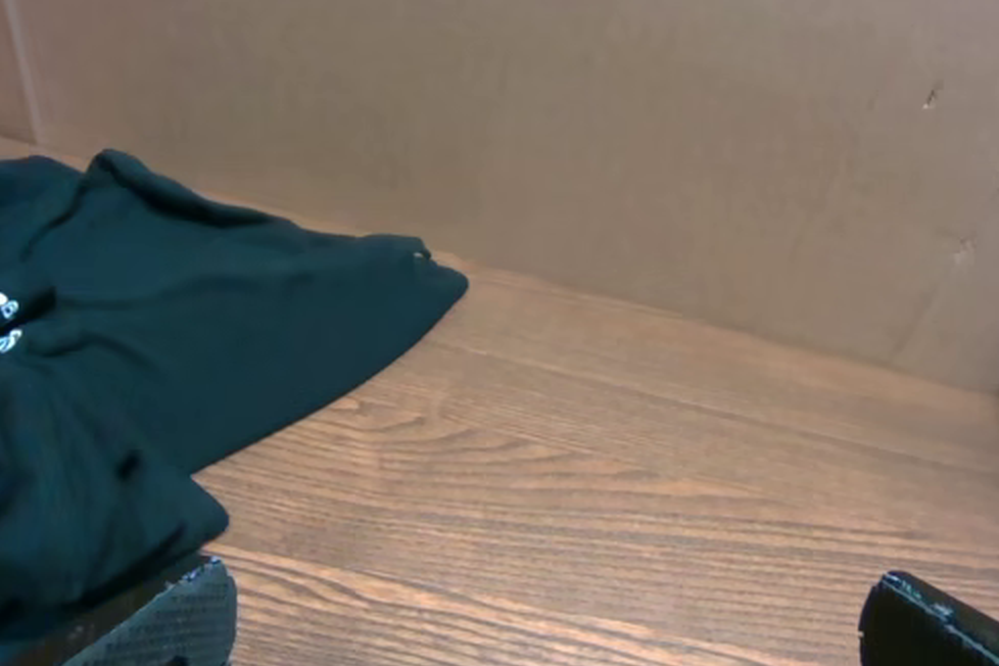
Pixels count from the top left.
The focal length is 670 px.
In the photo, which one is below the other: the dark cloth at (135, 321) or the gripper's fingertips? The gripper's fingertips
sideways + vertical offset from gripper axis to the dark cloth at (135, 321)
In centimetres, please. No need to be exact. left 23 and down 7
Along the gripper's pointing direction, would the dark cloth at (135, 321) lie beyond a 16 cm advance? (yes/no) Yes
